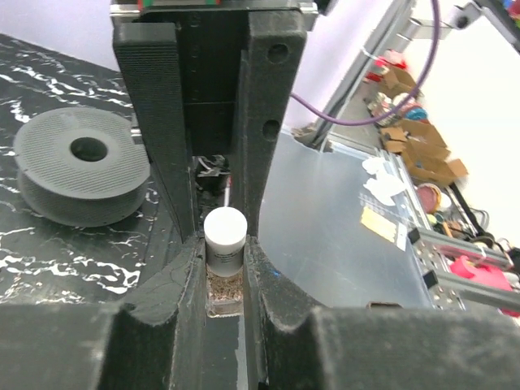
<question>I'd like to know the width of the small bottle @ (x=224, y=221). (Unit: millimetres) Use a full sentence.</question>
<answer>The true width of the small bottle @ (x=224, y=221) is 14 millimetres.</answer>
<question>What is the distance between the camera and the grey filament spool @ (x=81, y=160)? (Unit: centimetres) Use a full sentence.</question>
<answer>Measured from the camera, the grey filament spool @ (x=81, y=160) is 53.6 centimetres away.</answer>
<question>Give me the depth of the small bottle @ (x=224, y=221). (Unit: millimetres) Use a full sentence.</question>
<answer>The z-distance from the camera to the small bottle @ (x=224, y=221) is 127 millimetres.</answer>
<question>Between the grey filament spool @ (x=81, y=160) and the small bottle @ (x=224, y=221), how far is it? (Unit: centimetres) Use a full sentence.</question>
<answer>Going straight from the small bottle @ (x=224, y=221) to the grey filament spool @ (x=81, y=160) covers 47.1 centimetres.</answer>
